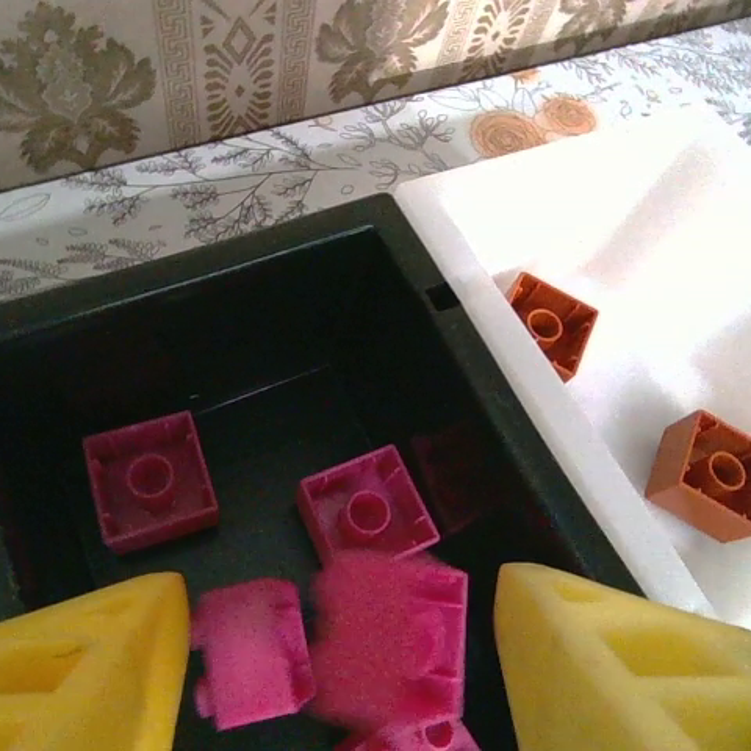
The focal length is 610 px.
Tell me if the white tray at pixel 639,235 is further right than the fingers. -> yes
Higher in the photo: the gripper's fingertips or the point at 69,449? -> the point at 69,449
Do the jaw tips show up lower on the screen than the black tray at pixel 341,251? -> yes
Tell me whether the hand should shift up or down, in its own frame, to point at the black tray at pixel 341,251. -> up
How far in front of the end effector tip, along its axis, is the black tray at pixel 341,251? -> 8.6 cm
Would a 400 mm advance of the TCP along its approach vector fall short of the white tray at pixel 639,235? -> no
